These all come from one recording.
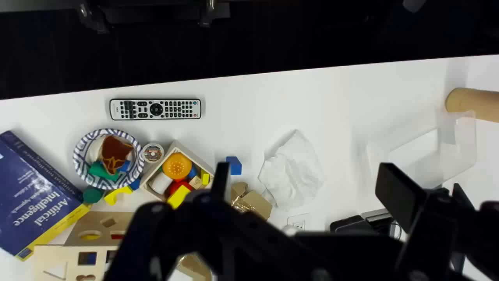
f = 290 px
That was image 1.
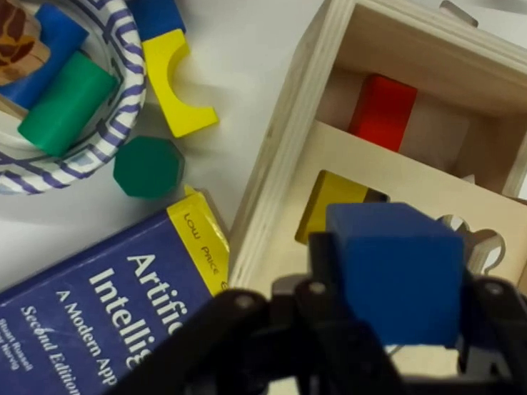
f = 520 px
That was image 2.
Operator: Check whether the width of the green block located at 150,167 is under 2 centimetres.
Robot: no
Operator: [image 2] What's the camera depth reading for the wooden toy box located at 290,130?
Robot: 21.2 centimetres
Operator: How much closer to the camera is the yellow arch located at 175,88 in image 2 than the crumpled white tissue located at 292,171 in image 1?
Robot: 49.0 centimetres
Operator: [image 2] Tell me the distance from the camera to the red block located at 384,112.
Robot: 31.2 centimetres
